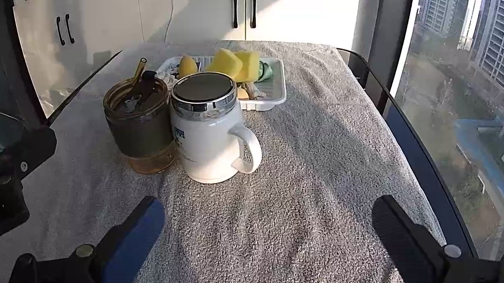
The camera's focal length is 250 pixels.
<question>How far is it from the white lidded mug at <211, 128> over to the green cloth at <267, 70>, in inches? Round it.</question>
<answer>11 in</answer>
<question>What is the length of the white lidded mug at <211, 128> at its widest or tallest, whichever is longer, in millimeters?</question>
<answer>140 mm</answer>
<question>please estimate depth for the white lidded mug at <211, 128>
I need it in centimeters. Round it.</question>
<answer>27 cm</answer>
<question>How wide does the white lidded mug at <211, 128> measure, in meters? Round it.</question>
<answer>0.08 m</answer>
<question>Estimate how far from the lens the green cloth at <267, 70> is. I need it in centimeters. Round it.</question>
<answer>51 cm</answer>
